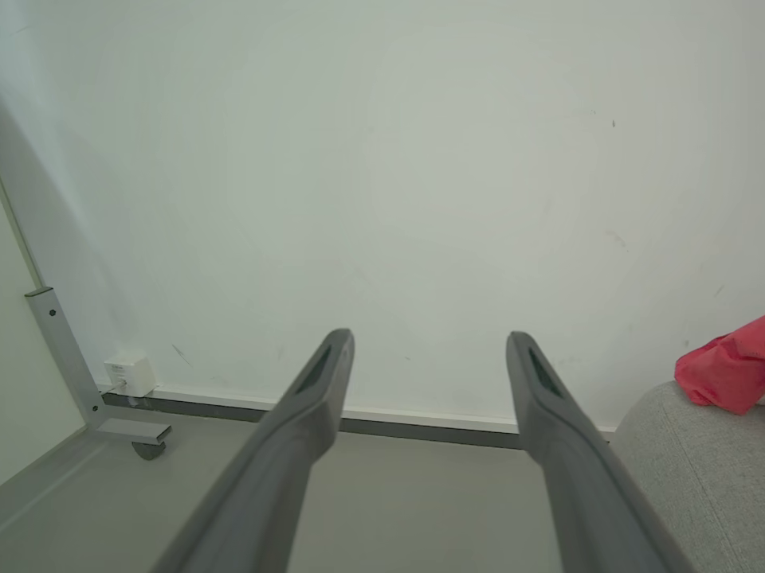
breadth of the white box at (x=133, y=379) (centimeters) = 9
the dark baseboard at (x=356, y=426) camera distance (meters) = 0.86
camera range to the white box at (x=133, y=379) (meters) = 0.89
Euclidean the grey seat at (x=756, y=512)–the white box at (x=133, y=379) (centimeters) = 112
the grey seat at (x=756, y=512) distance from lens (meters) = 0.27
